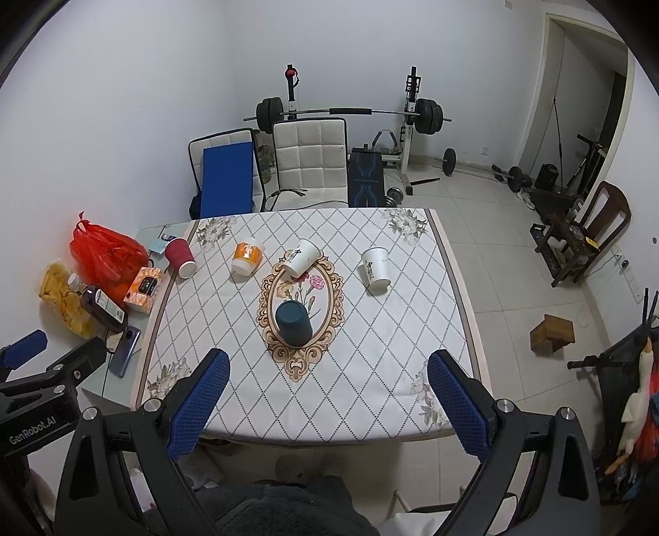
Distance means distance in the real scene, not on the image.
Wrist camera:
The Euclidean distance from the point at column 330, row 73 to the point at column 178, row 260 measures 2.0 metres.
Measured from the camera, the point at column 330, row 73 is 1.6 metres away.
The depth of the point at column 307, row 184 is 1.4 metres.
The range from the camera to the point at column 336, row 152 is 1.2 metres.
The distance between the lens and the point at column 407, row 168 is 2.3 metres.
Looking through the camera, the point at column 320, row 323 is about 0.6 metres away.
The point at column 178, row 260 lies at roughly 0.6 metres from the camera.
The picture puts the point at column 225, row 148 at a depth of 1.1 metres.
